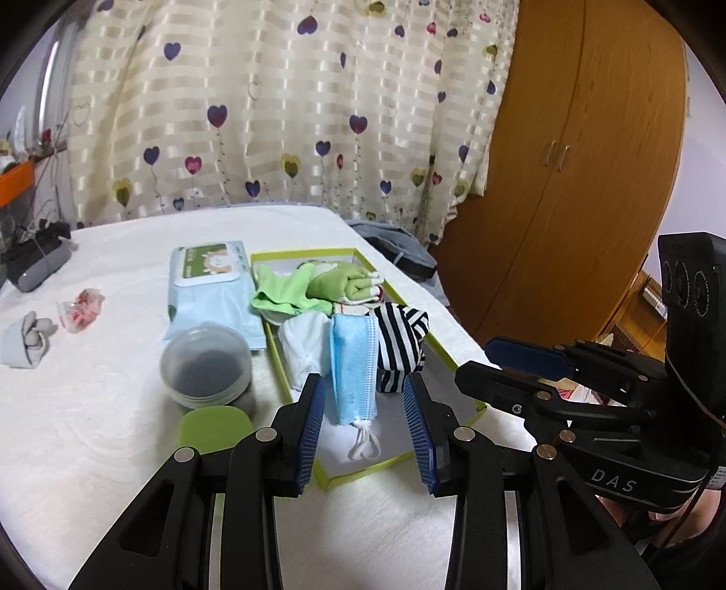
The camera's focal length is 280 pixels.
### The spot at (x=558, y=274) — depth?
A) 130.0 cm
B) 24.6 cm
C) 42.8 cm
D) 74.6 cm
D) 74.6 cm

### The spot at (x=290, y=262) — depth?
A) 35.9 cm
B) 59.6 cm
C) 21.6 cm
A) 35.9 cm

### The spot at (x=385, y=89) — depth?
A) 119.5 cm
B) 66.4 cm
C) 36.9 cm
B) 66.4 cm

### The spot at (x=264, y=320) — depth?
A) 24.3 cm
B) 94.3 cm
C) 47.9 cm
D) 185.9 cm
A) 24.3 cm

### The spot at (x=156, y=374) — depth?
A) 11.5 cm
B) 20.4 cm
B) 20.4 cm

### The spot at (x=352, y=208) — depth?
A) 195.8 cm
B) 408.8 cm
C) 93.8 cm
C) 93.8 cm

